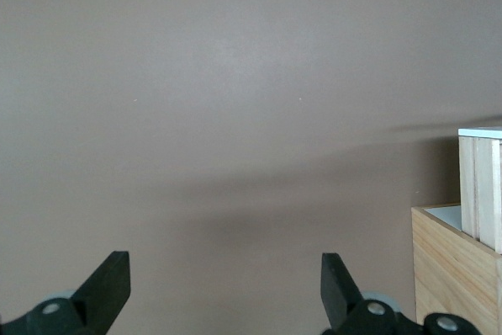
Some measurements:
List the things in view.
Two black gripper fingers, a light wooden box-like object, a pale white-topped object on it, and a plain greyish-brown surface.
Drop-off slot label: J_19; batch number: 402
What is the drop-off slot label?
J_19
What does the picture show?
Two black gripper fingers are in front of a plain greyish-brown surface, with part of a light wooden box-like object at the right edge.
How far away from the fingertips is the point at (480, 183), in cm? Answer in JSON.
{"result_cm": 38.9}
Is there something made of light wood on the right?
Yes, there is.
